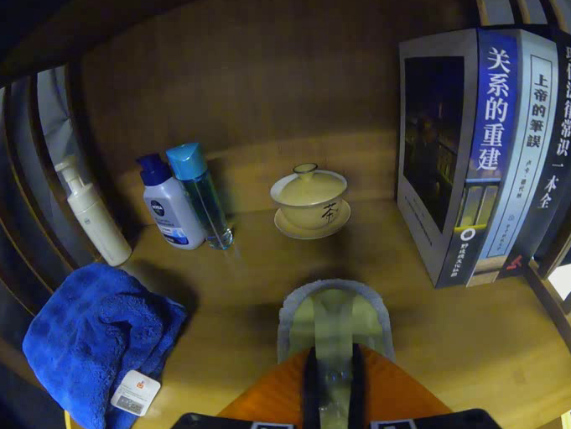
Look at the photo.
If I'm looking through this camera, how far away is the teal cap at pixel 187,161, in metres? about 0.256 metres
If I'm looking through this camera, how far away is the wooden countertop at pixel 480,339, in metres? about 0.152 metres
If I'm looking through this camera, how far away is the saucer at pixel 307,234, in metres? about 0.297 metres
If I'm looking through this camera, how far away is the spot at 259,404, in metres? about 0.076 metres
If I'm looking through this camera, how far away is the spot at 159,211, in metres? about 0.303 metres
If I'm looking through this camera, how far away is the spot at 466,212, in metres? about 0.159 metres
